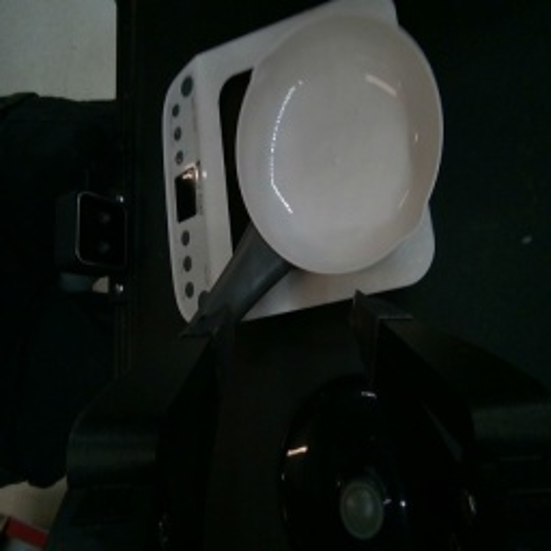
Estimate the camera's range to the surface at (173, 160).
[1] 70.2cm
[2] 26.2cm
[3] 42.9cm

[2]

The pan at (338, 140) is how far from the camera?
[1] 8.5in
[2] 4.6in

[1]

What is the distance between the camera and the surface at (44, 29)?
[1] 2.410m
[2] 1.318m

[2]

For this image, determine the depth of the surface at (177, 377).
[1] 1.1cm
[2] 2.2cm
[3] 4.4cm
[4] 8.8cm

[4]

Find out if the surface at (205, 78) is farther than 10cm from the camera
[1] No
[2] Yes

[2]

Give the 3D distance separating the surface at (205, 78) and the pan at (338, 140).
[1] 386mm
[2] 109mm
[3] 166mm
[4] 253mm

[2]

